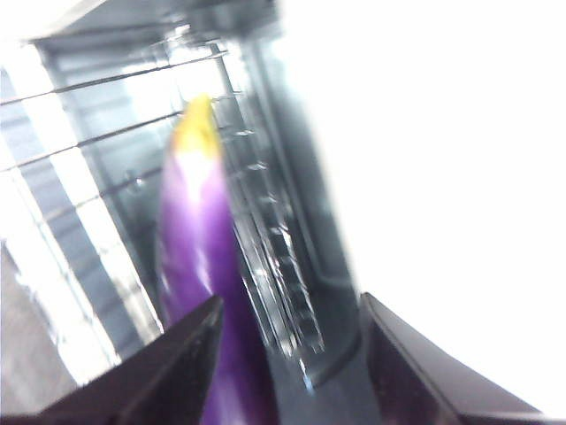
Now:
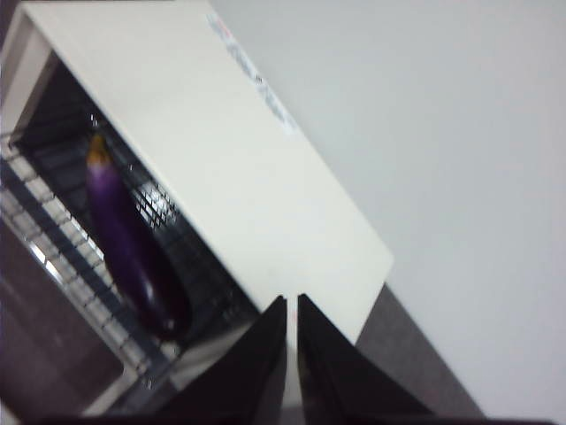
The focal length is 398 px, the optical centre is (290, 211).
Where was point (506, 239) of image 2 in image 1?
out of view
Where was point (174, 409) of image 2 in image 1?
on the gripper
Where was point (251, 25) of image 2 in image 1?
out of view
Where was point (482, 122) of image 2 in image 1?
out of view
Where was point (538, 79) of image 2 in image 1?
out of view
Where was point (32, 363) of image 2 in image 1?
out of view
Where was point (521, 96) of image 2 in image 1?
out of view
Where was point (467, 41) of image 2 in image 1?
out of view
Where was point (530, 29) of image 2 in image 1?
out of view
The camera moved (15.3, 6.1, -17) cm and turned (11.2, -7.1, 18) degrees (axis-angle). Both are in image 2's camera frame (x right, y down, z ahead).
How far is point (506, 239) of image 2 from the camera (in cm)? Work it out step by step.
Same point in image 1: out of view, so can't triangulate
Depth by eye ~ 65.5 cm
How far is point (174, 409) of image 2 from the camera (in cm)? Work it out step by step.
Same point in image 1: it moves with the camera, so can't triangulate
Depth by eye ~ 6.7 cm
